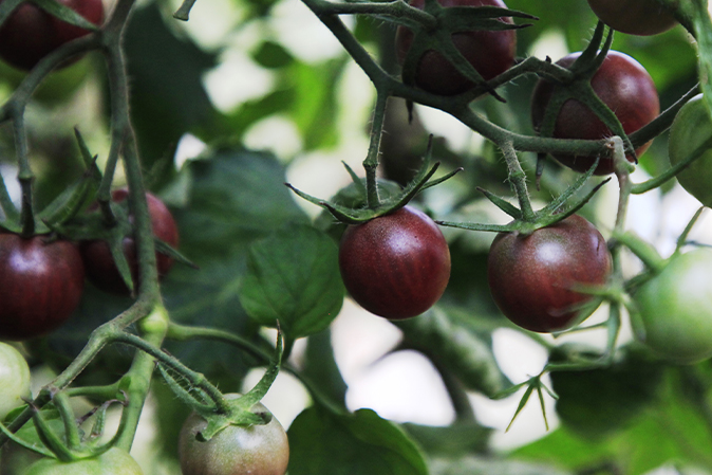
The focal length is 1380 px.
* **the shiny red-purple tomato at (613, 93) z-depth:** 33.9 centimeters.
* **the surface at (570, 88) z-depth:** 33.0 centimeters.
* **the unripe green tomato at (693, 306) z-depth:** 28.2 centimeters.
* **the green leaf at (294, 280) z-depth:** 36.1 centimeters.
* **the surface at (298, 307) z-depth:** 36.2 centimeters.
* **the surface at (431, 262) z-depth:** 32.7 centimeters.
